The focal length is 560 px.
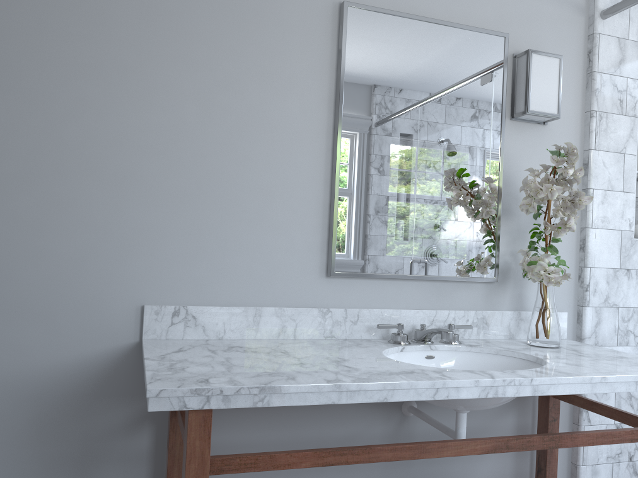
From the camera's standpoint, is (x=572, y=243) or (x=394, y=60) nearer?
(x=394, y=60)

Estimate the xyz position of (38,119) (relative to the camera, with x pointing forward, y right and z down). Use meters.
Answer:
(1.69, -0.85, -0.36)

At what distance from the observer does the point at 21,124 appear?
1.68 meters

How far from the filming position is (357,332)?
1.99 metres

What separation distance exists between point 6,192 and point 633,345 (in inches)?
177

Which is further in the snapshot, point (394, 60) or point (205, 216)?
point (394, 60)

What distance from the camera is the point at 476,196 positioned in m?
2.15

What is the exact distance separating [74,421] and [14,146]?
2.81ft

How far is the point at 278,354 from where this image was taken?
1.63 m

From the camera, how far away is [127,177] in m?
1.77

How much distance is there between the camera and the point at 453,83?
2.12m

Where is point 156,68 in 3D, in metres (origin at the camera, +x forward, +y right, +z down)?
(1.80, -0.52, -0.55)

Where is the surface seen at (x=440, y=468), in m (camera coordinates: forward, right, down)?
(2.12, 0.46, 0.87)

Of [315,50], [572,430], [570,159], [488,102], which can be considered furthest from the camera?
[572,430]

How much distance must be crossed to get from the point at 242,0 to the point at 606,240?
423 centimetres

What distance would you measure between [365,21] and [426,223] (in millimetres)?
761

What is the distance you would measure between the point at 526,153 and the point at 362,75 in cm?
77

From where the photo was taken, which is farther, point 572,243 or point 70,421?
point 572,243

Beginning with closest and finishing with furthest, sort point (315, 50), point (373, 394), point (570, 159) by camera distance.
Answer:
point (373, 394), point (570, 159), point (315, 50)

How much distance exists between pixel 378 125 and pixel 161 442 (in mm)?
1306

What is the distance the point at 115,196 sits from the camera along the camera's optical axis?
1760mm

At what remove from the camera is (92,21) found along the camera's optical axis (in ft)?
5.71

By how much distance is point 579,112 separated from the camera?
2.34 metres
